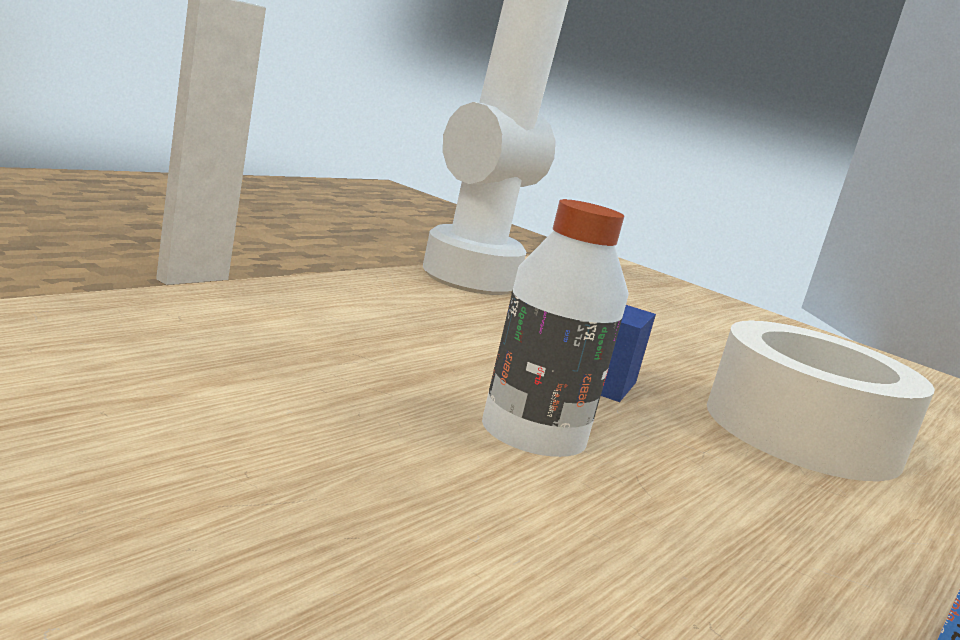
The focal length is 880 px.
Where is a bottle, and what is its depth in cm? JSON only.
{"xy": [559, 335], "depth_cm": 38.5}
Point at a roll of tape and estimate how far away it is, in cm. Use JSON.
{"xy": [817, 401], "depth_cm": 44.8}
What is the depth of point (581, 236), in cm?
38.4
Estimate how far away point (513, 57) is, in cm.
60.6
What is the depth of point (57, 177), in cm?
445.5
